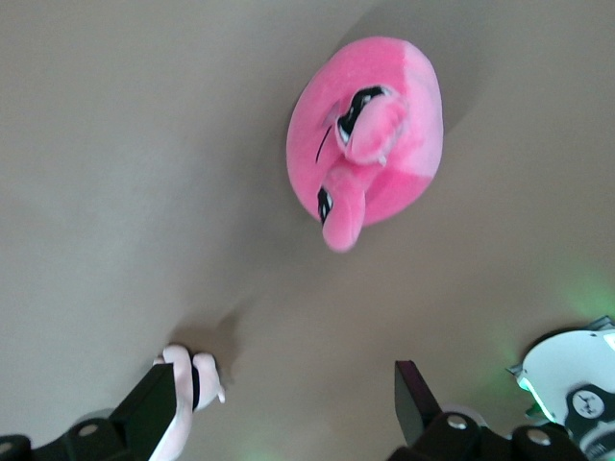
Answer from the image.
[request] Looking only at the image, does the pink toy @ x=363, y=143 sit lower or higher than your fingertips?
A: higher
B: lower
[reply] A
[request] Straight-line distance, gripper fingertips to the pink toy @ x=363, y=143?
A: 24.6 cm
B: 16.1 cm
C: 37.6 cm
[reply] B
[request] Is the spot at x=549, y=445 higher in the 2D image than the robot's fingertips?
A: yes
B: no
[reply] B
